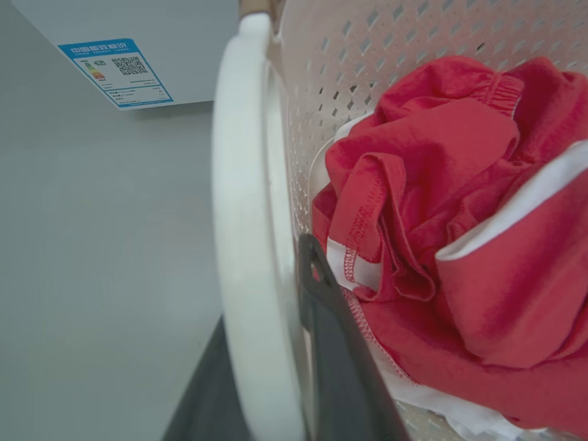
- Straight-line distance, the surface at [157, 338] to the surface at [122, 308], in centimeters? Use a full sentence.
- As the crow flies, the surface at [157, 338] to the surface at [122, 308] is 3.6 cm.
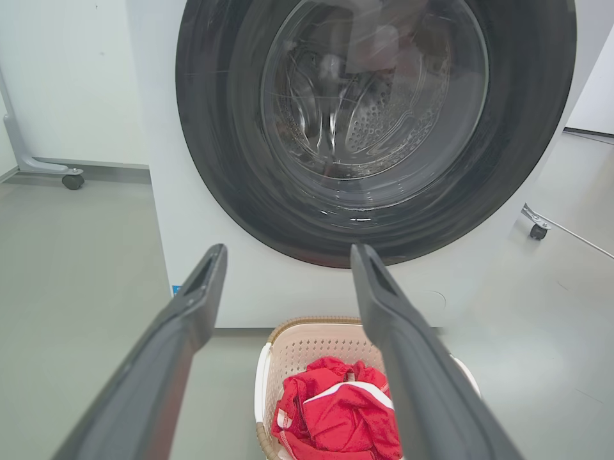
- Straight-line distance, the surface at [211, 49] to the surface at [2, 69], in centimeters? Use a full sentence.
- As the crow flies, the surface at [211, 49] to the surface at [2, 69] is 110.9 cm.
